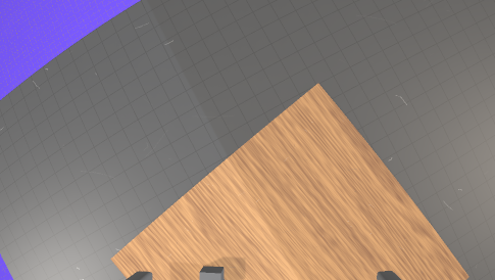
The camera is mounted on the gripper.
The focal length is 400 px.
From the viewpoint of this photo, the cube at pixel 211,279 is 39.0 centimetres away.
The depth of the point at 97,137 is 42.8 centimetres.
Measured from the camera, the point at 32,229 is 43.5 centimetres away.
